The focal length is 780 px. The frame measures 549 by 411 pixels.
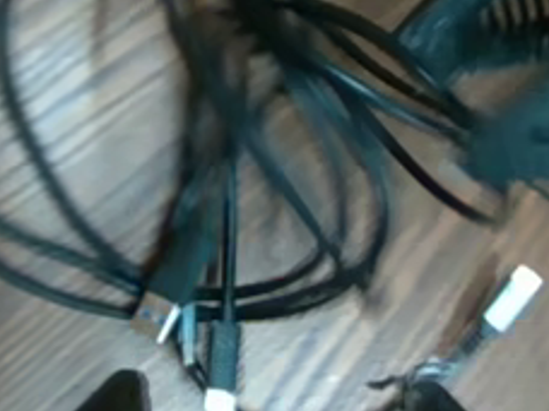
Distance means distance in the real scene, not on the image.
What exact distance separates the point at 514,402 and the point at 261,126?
16.9 centimetres

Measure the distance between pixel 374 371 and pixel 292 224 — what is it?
0.230 feet

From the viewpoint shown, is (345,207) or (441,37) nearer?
(441,37)

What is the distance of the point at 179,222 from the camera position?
281 millimetres

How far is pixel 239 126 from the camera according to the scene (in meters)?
0.29

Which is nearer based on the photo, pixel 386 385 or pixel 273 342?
pixel 273 342

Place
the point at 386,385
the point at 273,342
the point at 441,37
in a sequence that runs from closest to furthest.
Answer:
the point at 441,37 < the point at 273,342 < the point at 386,385

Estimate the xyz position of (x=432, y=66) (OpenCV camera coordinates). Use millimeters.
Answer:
(43, -38, 212)

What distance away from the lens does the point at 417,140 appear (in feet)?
1.04

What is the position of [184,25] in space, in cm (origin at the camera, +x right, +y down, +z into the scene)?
(-3.2, -6.5, 27.6)

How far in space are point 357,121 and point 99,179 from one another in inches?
3.94

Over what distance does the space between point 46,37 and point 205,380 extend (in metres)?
0.13

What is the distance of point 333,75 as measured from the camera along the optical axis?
0.901ft

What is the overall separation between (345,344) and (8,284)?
129mm

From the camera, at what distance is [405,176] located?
1.039 ft

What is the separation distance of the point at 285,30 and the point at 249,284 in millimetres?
95

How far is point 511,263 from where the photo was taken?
341 mm

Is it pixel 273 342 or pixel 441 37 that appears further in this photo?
pixel 273 342

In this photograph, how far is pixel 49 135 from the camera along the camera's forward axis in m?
0.26

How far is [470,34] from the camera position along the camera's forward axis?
0.684 feet

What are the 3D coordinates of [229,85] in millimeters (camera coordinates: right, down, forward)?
(-16, -44, 284)

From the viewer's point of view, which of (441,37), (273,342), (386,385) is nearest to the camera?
(441,37)

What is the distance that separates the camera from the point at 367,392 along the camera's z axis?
31.8 centimetres
